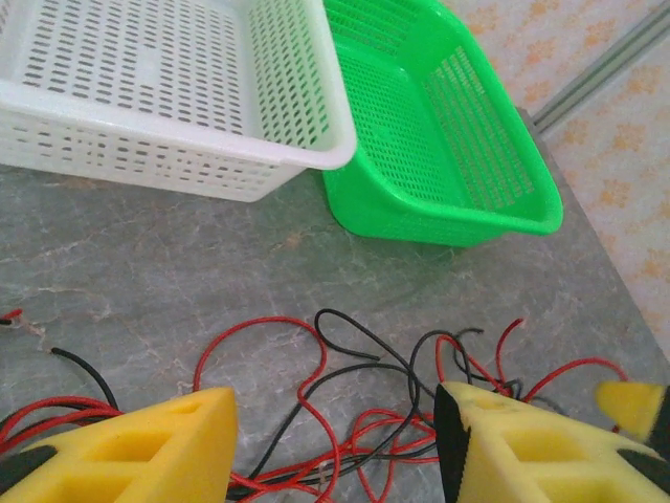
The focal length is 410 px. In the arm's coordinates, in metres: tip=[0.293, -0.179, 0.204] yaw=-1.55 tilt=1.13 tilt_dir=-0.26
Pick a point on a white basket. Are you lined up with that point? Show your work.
White basket: at (137, 156)
Where the gripper would land if lowered vertically: (167, 482)
Offset right in the image ~ -0.067 m
Offset up in the image ~ 0.171 m
Image right, in the arm's axes = (cos(yaw), sin(yaw)) = (cos(-1.55), sin(-1.55)) = (0.021, -1.000)
Image up, in the arm's axes = (-sin(yaw), cos(yaw)) = (1.000, 0.021)
Move = offset right * image right + offset up * image up = -0.067 * (0.021, -1.000) + 0.171 * (1.000, 0.021) = (0.170, 0.071) m
Goal = tip + move = (0.293, -0.179) + (0.170, 0.071) = (0.463, -0.108) m
Distance to move = sqrt(0.170**2 + 0.071**2) = 0.184 m
Lined up (within 0.02 m)? 0.184 >= 0.02, so no
